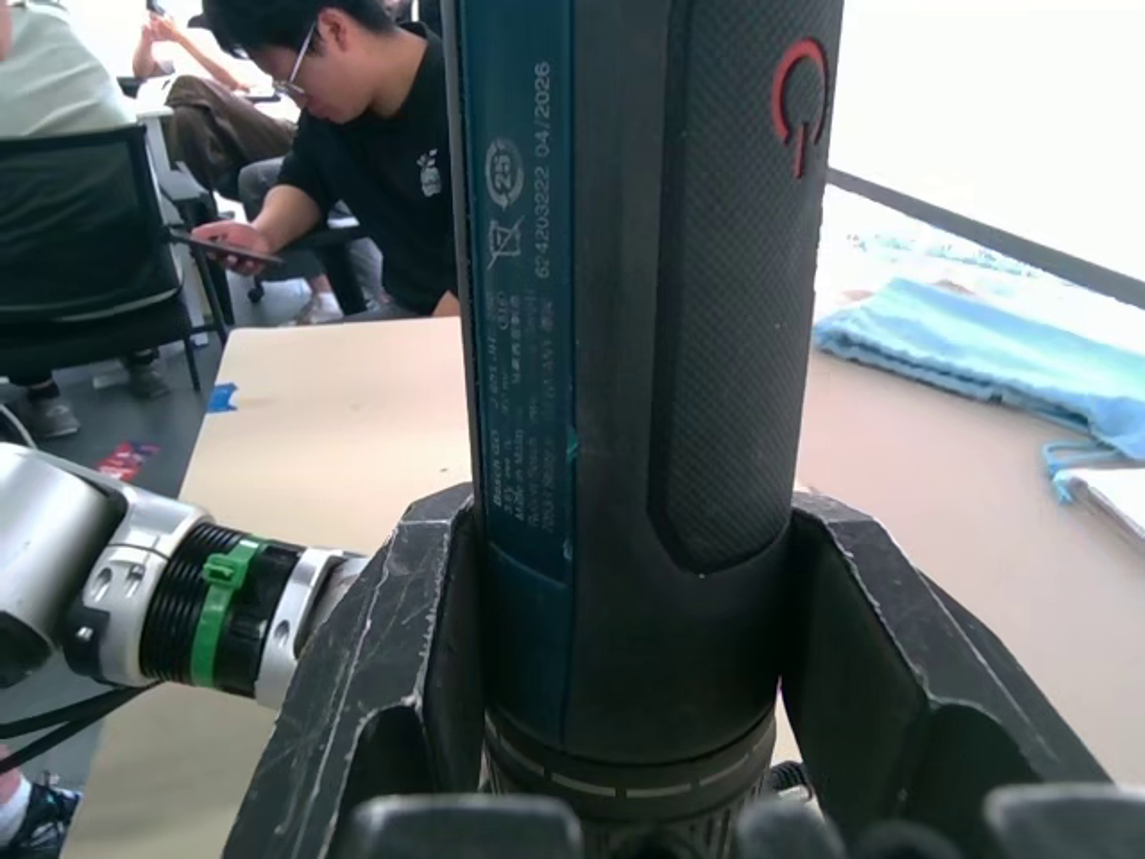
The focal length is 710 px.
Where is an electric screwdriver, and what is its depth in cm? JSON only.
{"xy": [641, 138], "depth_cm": 5.7}
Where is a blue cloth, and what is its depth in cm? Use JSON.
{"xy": [979, 349], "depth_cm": 61.8}
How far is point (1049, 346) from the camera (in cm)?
63.3
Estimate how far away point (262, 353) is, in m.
0.591
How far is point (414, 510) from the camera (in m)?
0.080
